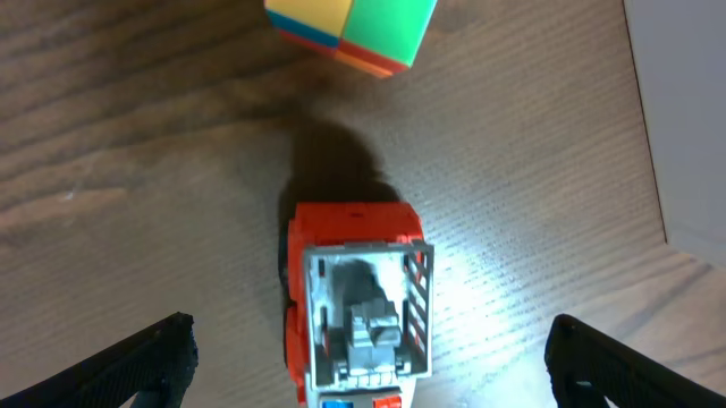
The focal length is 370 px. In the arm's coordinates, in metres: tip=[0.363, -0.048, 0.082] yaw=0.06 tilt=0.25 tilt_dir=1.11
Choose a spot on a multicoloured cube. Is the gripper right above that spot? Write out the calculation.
Multicoloured cube: pixel (353, 27)
Going straight down, the gripper lands at: (357, 313)
Error right in the picture ≈ 0.001 m
Error up in the picture ≈ 0.082 m
Picture right, in the arm's axes = (cos(yaw), sin(yaw)) = (cos(0.06), sin(0.06)) = (0.998, 0.060)
Picture up, in the arm's axes = (-sin(yaw), cos(yaw)) = (-0.060, 0.998)
Move = error right * picture right + error up * picture up = 0.001 * (0.998, 0.060) + 0.082 * (-0.060, 0.998) = (-0.004, 0.082) m
New position = tip + move = (0.363, -0.048) + (-0.004, 0.082) = (0.359, 0.034) m
Length of the move = sqrt((-0.004)^2 + 0.082^2) = 0.082 m
Lined up (within 0.02 m)? 0.082 >= 0.02, so no
